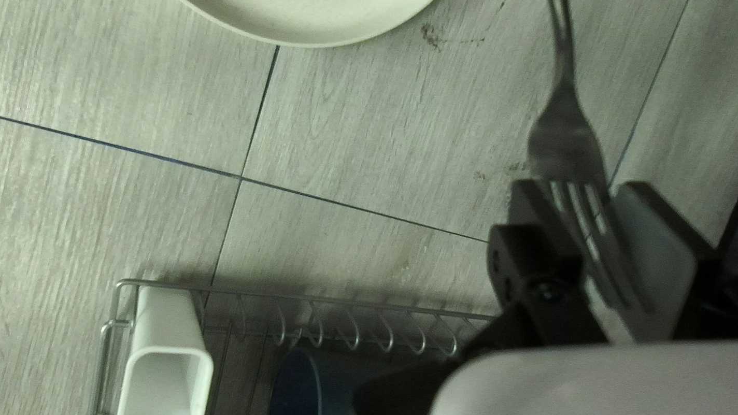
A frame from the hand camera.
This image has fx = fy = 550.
Distance of point (51, 39) from the lens (millimetres)? Roughly is fine. Digits only.
321
For this image, determine the depth of point (243, 394). Report lengths in millimetres. Roughly is fine. Digits only.
422
what depth is point (477, 158) at
Report lengths in millimetres. Roughly is fine. Digits only.
437
What's the camera's distance to point (113, 280) (millimetres)? Roughly is fine. Digits only.
368
